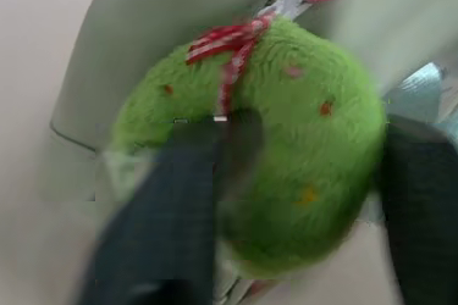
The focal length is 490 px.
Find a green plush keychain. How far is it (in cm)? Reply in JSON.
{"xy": [315, 98], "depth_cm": 9.0}
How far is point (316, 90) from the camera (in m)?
0.09
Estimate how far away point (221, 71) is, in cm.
10.0
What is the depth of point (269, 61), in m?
0.10
